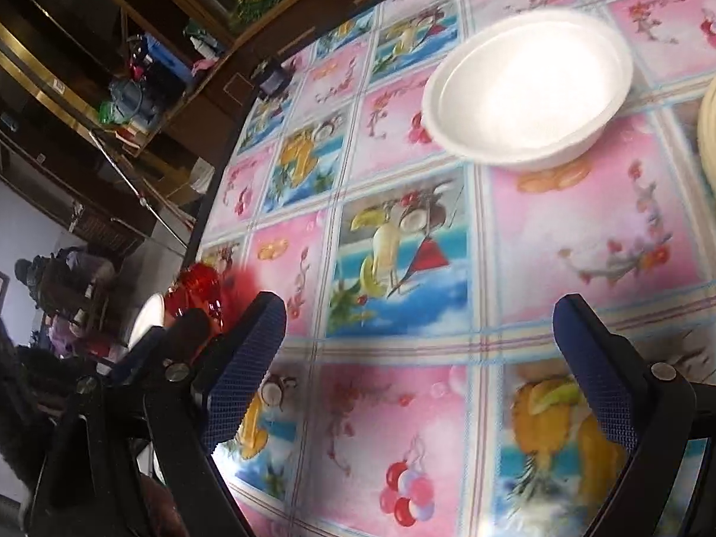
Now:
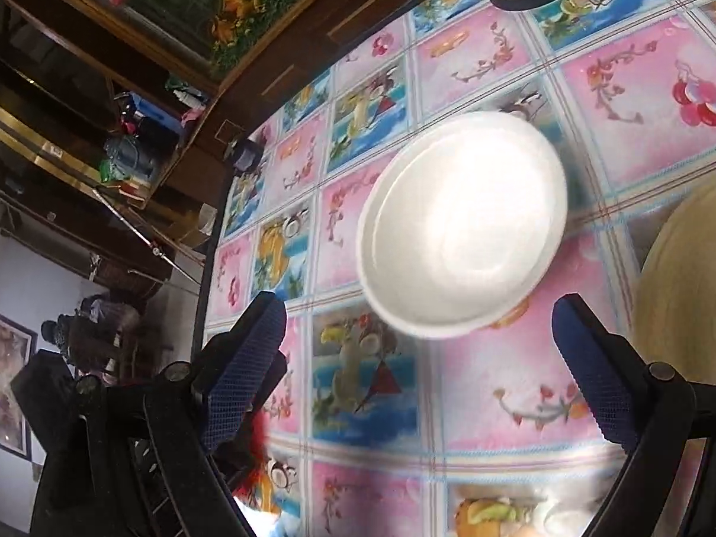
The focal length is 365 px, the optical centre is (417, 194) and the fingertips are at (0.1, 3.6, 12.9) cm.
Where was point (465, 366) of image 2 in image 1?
[525, 229]
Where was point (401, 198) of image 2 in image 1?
[467, 73]
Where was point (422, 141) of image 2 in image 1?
[488, 32]
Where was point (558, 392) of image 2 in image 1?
[626, 246]
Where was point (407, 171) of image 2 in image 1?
[472, 55]
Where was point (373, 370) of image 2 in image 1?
[416, 247]
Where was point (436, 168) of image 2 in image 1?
[501, 52]
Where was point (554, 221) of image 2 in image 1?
[616, 89]
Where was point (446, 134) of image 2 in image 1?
[511, 27]
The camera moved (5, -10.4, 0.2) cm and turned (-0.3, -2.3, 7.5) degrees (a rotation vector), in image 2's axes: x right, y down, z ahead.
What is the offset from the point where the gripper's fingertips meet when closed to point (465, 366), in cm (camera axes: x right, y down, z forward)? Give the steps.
Same point in image 1: (525, 229)
Lens distortion: too large to triangulate
Depth by eye ~ 22.5 cm
Right of the camera ~ 3.2 cm
Down from the camera ~ 11.6 cm
Offset = (right, down, depth) - fingertips = (3.2, 11.6, 22.5) - (0.1, 3.6, 12.9) = (3.1, 8.0, 9.6) cm
Would closing now pinch that exact spot? no
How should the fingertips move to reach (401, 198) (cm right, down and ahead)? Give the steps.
Same point in image 1: (467, 73)
Lens distortion: small
Without the rotation = (467, 73) rotated by (0.3, 2.3, -7.5) degrees = (466, 64)
Parallax in y = 64 - 198 = -134 px
Pixels from centre = 64 - 194 = -130 px
Depth = (focal length * move down - pixels from centre * move ahead) / parallax = (365 * (-10.4) - (-130) * 0.2) / (-134) = (-3796 - (-26)) / (-134) = -3770 / (-134) = 28.1 cm
Right of the camera = (x - centre x) * depth / focal length = (401 - 417) * 28.1 / 365 = -1.2 cm
Down from the camera = (y - centre y) * depth / focal length = (198 - 194) * 28.1 / 365 = 0.3 cm
Offset = (right, down, depth) - fingertips = (-1.2, 0.3, 28.1) - (0.1, 3.6, 12.9) = (-1.3, -3.3, 15.2) cm
Would closing now pinch that exact spot? no
